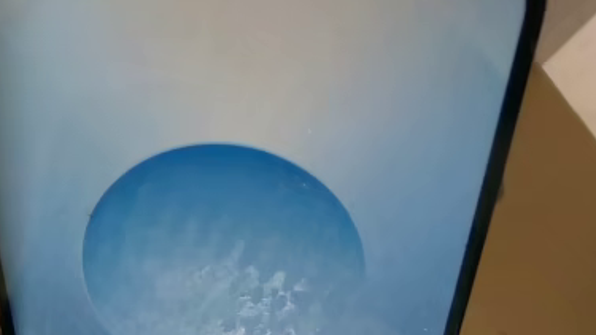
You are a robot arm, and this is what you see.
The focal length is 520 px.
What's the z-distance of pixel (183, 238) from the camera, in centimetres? Roughly 7.7 cm.
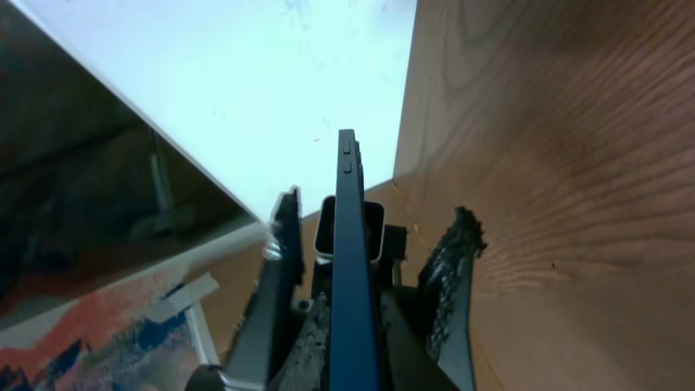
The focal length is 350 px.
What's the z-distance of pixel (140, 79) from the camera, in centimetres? Roughly 37.6 cm.
